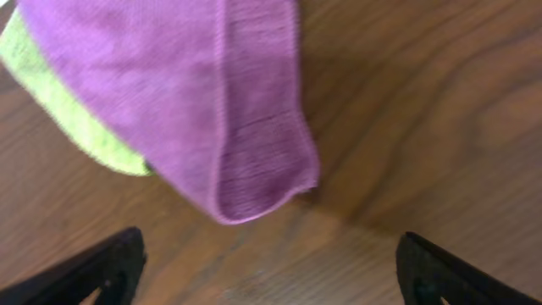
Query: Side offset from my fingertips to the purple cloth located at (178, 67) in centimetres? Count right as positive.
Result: -5.0
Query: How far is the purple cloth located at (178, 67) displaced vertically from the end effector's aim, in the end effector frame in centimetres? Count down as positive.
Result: -5.1
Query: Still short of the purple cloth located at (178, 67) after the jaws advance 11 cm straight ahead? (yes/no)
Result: No.
